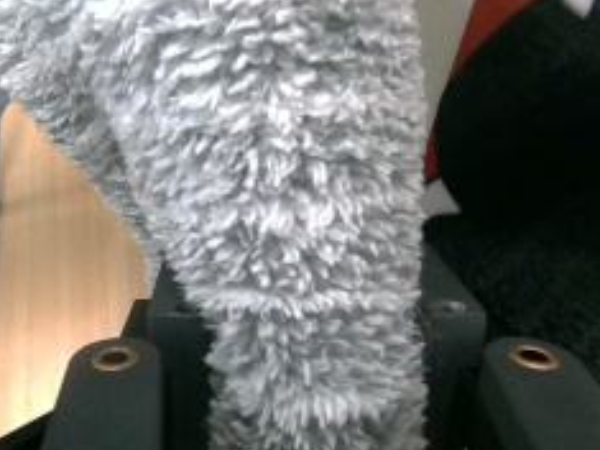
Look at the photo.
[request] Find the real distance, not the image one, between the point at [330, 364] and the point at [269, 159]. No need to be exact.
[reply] 3 cm.
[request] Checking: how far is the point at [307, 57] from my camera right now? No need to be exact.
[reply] 7 cm.
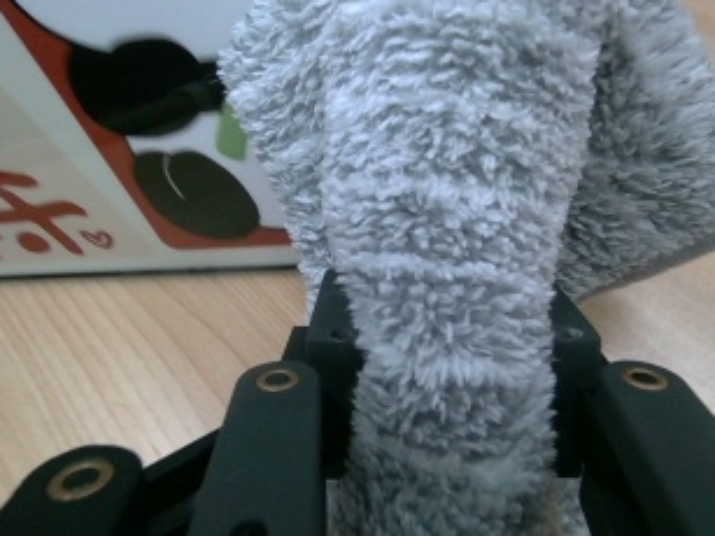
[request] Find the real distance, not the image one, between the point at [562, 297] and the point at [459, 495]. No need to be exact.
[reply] 4 cm.
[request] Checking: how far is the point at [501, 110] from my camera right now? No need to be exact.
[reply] 7 cm.
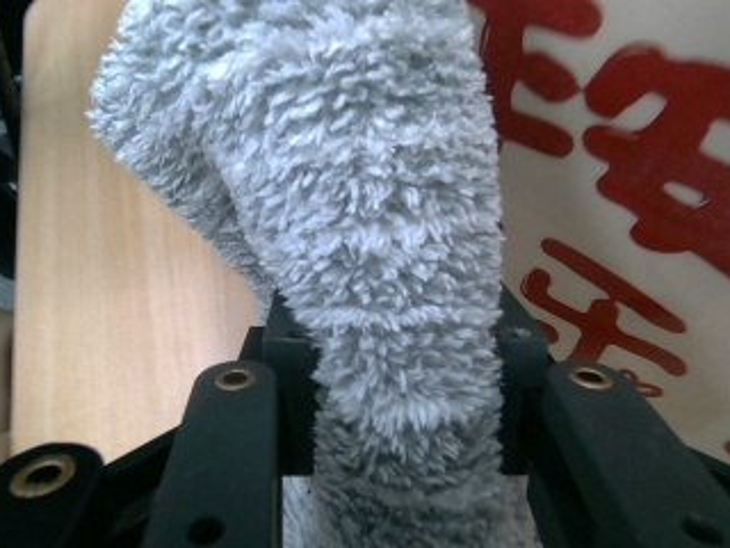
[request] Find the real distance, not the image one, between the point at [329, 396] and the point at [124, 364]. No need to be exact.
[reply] 18 cm.
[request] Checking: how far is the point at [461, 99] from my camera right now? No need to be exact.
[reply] 7 cm.
